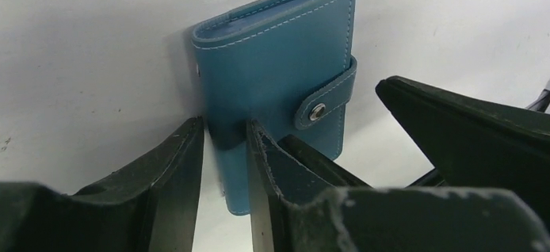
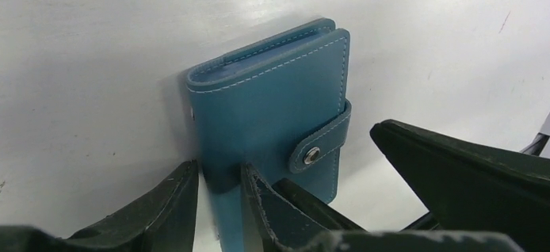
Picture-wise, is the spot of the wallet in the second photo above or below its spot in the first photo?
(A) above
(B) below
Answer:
B
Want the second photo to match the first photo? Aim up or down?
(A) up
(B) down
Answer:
B
